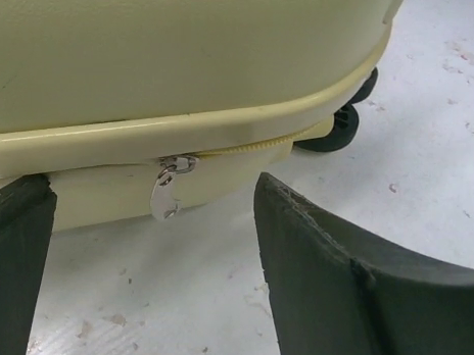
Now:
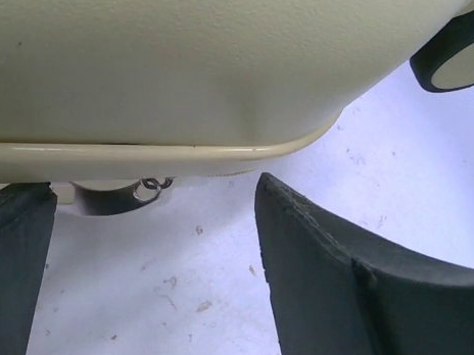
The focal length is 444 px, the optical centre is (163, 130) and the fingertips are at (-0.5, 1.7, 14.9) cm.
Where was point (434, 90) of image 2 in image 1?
out of view
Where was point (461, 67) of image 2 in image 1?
out of view
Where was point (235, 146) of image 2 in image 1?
[237, 108]
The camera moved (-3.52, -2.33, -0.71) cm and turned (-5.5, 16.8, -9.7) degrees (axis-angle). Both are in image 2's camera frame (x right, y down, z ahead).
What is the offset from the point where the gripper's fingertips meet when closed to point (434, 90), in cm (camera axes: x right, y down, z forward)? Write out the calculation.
Match in image 1: out of view, so can't triangulate
Depth by eye ≈ 17.7 cm
Right of the camera = (x - centre x) * depth / focal length = (434 - 163) * 17.7 / 444 = 10.8 cm
Down from the camera = (y - centre y) * depth / focal length = (90 - 130) * 17.7 / 444 = -1.6 cm
From the fingertips = (right, down, depth) - fingertips = (10.8, -1.6, 17.7) - (-0.5, 1.7, 14.9) = (11.3, -3.3, 2.8) cm
Is that point where the fingertips would close? no
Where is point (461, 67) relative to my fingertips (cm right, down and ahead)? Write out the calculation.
Match in image 1: out of view, so can't triangulate
Depth by eye ≈ 16.4 cm
Right of the camera = (x - centre x) * depth / focal length = (461 - 163) * 16.4 / 444 = 11.0 cm
Down from the camera = (y - centre y) * depth / focal length = (67 - 130) * 16.4 / 444 = -2.3 cm
From the fingertips = (right, down, depth) - fingertips = (11.0, -2.3, 16.4) - (-0.5, 1.7, 14.9) = (11.5, -4.0, 1.5) cm
Is that point where the fingertips would close? no
